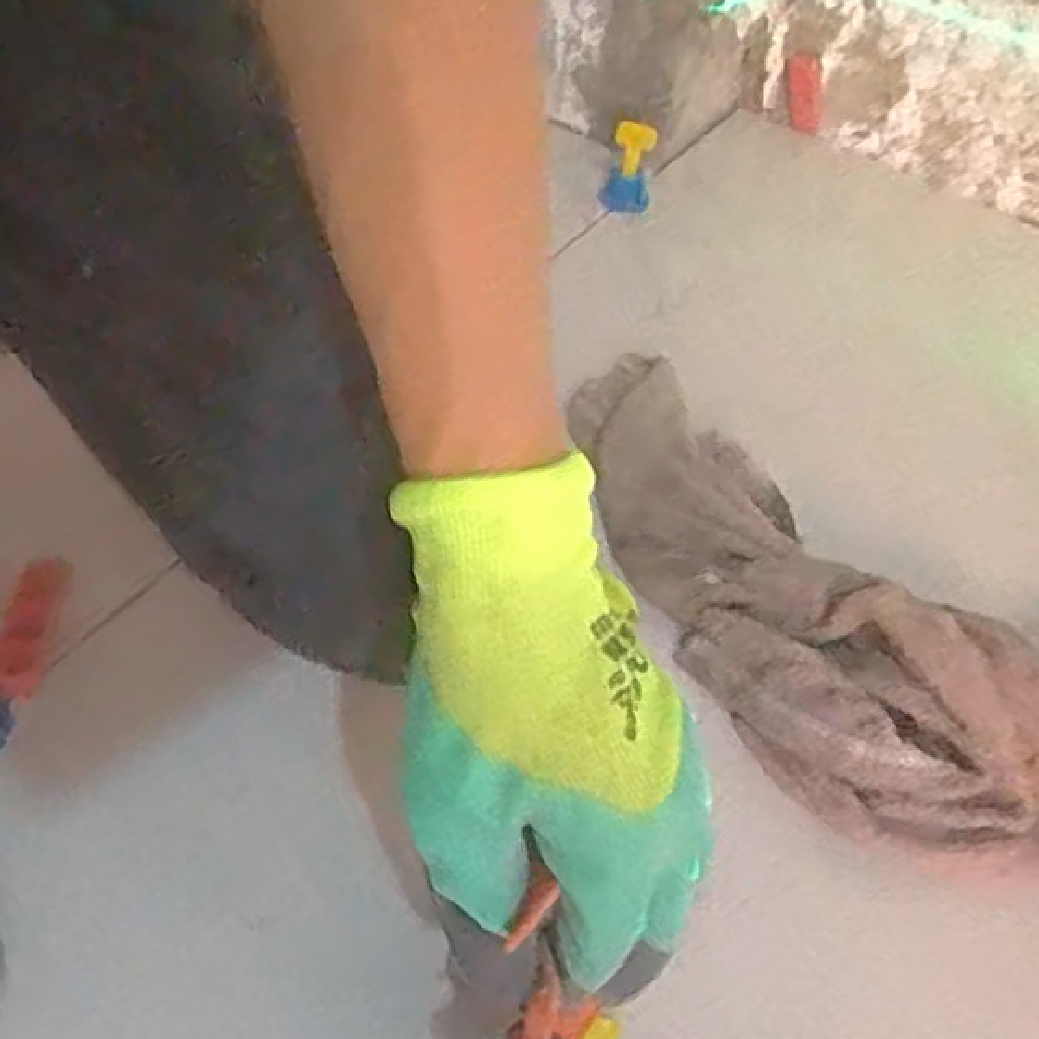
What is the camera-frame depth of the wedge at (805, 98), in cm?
78.2
